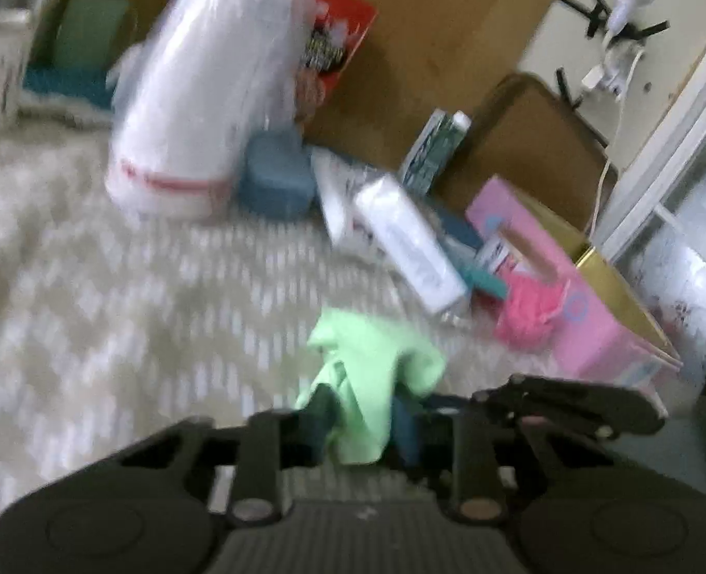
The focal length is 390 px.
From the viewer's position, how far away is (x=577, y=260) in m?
0.631

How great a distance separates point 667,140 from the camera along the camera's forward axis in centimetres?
56.7

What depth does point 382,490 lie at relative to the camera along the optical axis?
0.142 metres

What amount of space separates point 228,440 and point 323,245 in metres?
0.187

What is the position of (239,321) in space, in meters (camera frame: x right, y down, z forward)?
(-0.053, 0.016, 0.173)

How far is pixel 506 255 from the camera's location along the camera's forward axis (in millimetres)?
321

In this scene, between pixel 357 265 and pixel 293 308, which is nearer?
pixel 293 308

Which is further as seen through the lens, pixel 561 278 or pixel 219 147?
pixel 561 278

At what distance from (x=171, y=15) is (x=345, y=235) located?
0.172 meters

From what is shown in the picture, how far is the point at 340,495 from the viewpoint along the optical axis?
13.2 cm

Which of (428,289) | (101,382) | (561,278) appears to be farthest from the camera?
(561,278)

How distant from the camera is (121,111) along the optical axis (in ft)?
0.564

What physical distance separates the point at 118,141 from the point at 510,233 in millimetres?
338

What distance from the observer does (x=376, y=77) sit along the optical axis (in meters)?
0.475

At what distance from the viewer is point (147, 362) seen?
0.434ft

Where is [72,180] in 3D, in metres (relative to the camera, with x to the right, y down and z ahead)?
(-0.162, -0.063, 0.171)

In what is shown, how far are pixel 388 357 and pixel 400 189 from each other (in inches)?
4.87

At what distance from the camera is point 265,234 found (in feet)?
0.781

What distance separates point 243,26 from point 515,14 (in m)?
0.483

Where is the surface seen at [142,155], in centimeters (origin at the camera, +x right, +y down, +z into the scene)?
(-11.0, -7.0, 17.1)

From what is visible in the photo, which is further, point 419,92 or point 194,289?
point 419,92

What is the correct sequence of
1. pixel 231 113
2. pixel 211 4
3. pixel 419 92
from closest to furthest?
1. pixel 211 4
2. pixel 231 113
3. pixel 419 92

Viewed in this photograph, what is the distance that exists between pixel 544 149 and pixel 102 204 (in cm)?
63.3
